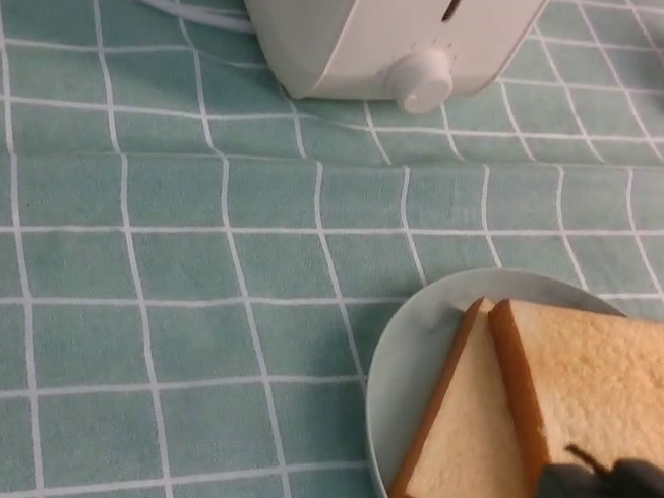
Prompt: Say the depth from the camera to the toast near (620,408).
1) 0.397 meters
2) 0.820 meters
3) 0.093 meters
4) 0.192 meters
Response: 1

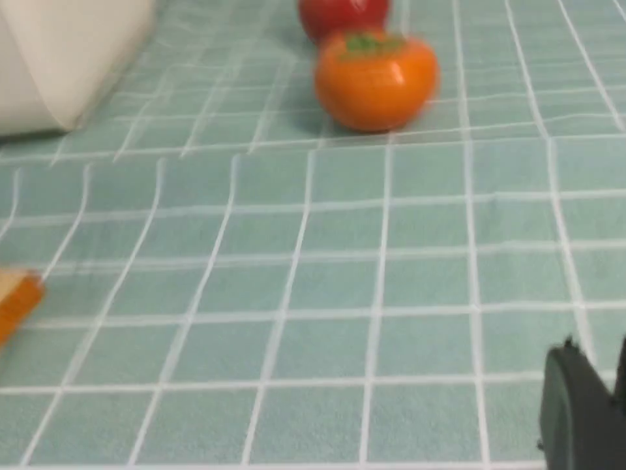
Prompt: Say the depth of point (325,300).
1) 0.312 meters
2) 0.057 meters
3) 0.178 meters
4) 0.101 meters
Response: 1

